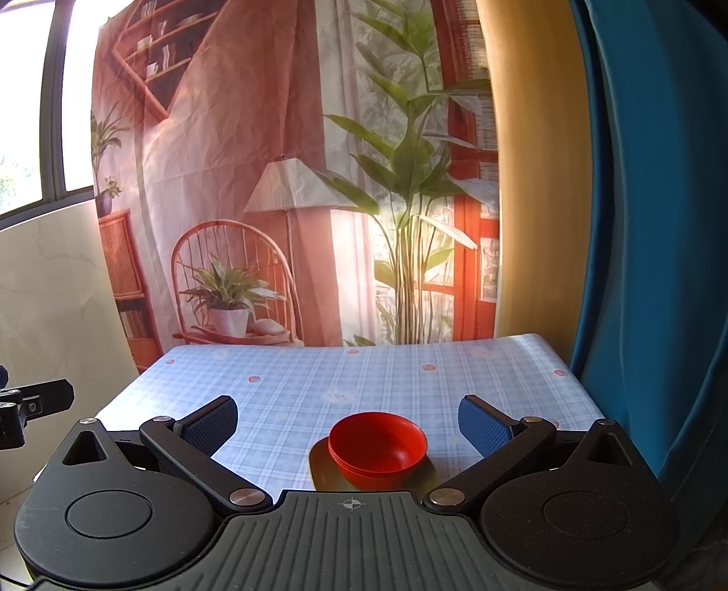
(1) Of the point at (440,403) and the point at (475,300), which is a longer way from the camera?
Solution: When the point at (440,403) and the point at (475,300) are compared by camera distance, the farther is the point at (475,300).
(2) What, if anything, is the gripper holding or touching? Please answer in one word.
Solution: Nothing
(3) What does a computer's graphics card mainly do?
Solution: It mainly processes and produces the images shown on the screen.
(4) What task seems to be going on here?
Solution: The gripper seems to be approaching the red bowl and the plate, perhaps to pick one up.
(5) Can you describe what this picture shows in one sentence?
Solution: A dark robot gripper reaches over a table with a blue checked cloth, where a red bowl sits on a yellowish plate in front of a printed backdrop of a room with plants and a chair.
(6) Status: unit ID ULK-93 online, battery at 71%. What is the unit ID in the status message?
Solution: The unit ID is ULK-93.
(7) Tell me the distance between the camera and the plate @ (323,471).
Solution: The z-distance from the camera to the plate @ (323,471) is 40 cm.
